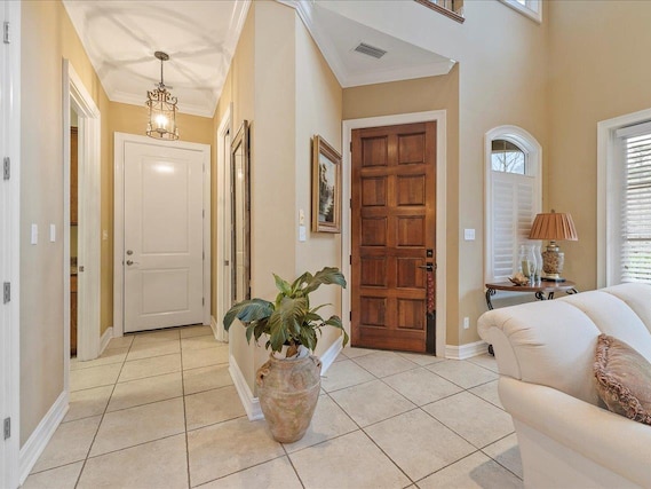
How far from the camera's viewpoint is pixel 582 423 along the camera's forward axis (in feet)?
3.21

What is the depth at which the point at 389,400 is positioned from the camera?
7.38ft

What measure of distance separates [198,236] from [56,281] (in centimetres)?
204

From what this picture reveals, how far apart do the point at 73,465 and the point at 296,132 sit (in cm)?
235

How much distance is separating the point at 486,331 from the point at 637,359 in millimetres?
543

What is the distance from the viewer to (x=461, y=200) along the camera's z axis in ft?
9.84

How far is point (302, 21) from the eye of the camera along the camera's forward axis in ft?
7.77

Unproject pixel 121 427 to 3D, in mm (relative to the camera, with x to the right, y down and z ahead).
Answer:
(-1268, 1144, 1972)

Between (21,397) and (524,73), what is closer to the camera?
(21,397)

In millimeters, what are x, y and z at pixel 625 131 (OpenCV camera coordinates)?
(3098, -1171, 3019)

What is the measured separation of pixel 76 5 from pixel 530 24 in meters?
4.55

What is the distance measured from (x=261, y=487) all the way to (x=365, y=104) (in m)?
3.31

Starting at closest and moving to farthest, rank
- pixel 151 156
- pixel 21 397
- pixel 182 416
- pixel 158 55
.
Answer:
pixel 21 397 < pixel 182 416 < pixel 158 55 < pixel 151 156

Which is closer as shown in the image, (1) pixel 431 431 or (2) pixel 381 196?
(1) pixel 431 431

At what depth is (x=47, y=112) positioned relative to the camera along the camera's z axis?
199cm

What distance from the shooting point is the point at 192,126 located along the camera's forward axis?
404 cm

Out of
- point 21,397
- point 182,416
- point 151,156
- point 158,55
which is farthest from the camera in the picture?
point 151,156

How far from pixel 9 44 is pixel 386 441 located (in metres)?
2.82

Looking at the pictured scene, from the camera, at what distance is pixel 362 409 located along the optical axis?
2137 millimetres

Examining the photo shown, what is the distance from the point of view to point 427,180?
3.10 metres

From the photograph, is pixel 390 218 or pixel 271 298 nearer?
pixel 271 298

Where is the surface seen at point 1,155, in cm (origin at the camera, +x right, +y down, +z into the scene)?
(-149, -41, 148)

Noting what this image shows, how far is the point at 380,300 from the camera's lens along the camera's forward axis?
3.28m
